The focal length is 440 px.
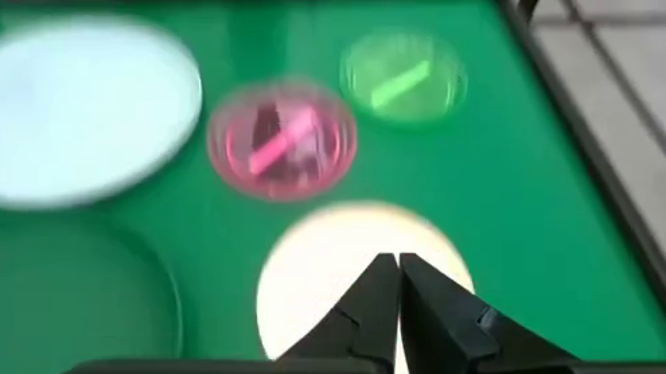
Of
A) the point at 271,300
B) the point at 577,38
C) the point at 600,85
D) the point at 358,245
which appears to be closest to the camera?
the point at 271,300

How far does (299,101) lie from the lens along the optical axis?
1.674 ft

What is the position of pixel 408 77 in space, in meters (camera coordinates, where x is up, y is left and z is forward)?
(0.136, -0.094, 0.542)

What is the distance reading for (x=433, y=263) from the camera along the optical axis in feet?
1.292

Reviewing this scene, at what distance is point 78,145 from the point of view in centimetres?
44.9

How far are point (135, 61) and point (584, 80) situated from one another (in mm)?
1923

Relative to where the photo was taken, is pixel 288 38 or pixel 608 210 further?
pixel 288 38

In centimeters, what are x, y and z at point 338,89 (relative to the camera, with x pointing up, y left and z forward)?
(11.6, -0.7, 52.4)

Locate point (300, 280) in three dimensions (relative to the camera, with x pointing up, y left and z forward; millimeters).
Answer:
(-82, 28, 382)

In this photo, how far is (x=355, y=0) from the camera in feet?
2.062

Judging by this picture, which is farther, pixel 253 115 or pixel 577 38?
pixel 577 38

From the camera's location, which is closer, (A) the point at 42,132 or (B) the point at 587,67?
(A) the point at 42,132

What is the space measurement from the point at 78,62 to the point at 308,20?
0.284 meters

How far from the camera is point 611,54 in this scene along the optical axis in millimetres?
1977

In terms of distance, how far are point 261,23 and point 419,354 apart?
57.3 centimetres

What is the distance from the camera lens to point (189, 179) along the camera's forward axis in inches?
17.38

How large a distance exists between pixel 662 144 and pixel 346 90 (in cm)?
173.2

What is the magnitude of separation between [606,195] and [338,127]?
296 millimetres

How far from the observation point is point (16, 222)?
15.98 inches

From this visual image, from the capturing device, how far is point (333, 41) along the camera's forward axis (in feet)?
1.888

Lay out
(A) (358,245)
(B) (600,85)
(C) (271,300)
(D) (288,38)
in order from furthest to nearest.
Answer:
(B) (600,85), (D) (288,38), (A) (358,245), (C) (271,300)

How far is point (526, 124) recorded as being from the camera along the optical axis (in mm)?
506

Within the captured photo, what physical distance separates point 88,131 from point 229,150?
0.146m
